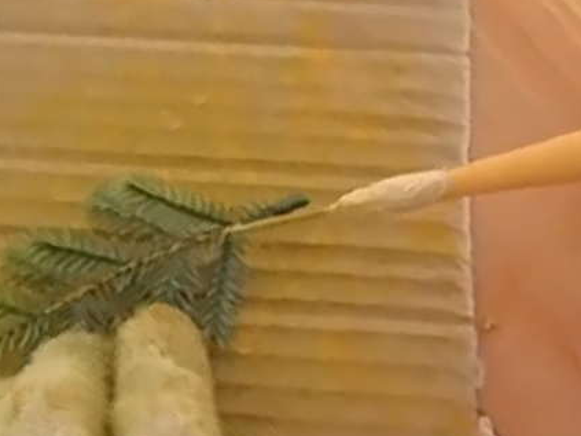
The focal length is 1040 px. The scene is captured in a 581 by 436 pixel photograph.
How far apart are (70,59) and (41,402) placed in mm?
117

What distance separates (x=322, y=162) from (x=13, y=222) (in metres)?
0.084

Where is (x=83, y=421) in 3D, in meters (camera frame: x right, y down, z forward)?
(-0.041, 0.040, 0.205)

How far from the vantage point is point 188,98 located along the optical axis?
0.283m

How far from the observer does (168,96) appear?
28.3cm

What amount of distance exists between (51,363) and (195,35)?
4.38 inches

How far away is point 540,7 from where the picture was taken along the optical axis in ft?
1.001

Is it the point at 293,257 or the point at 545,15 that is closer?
the point at 293,257

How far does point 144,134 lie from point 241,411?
0.078 m

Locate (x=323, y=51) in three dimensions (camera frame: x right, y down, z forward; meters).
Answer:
(0.009, -0.046, 0.290)

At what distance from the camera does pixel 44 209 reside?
0.272 m

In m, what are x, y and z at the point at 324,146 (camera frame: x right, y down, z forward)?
(0.009, -0.019, 0.282)

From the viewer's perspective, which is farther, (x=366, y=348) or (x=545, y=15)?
(x=545, y=15)

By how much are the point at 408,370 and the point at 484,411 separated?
2.2 cm

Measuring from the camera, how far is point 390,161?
0.922 feet

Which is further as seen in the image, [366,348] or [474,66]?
[474,66]

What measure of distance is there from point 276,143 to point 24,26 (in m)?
0.079

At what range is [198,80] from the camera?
0.284 metres

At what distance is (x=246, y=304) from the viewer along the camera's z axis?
0.882ft

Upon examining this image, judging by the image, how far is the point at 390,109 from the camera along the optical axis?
0.286m

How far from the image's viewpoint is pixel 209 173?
0.912 feet
